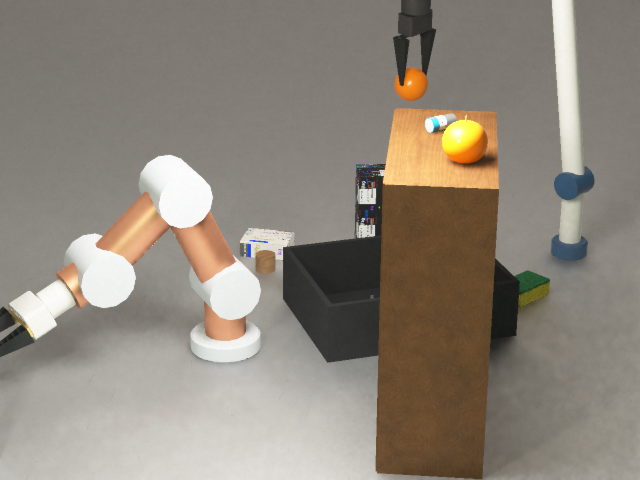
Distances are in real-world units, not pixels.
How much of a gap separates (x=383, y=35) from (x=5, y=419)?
267.6 cm

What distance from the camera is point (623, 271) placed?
134.35 inches

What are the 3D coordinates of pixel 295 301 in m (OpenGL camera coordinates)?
(-0.050, -0.126, -3.176)

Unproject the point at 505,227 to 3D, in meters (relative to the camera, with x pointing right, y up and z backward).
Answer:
(0.435, 0.029, -3.638)

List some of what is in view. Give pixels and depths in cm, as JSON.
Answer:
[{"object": "box", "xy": [265, 242], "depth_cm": 344.7}]

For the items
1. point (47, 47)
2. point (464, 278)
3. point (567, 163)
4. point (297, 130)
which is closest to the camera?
point (464, 278)

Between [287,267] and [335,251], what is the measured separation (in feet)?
0.373

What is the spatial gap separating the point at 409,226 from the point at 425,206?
43mm

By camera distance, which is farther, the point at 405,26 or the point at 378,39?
the point at 378,39

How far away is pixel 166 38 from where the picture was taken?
5.095m

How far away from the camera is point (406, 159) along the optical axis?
8.316ft

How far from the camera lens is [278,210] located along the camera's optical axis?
372.3cm

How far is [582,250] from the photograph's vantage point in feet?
11.350

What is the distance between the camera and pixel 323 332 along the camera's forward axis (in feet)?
9.866

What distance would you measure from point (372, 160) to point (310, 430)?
4.598 ft

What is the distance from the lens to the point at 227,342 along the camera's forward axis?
9.856 feet

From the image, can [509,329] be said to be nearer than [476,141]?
No

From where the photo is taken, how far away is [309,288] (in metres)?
3.066
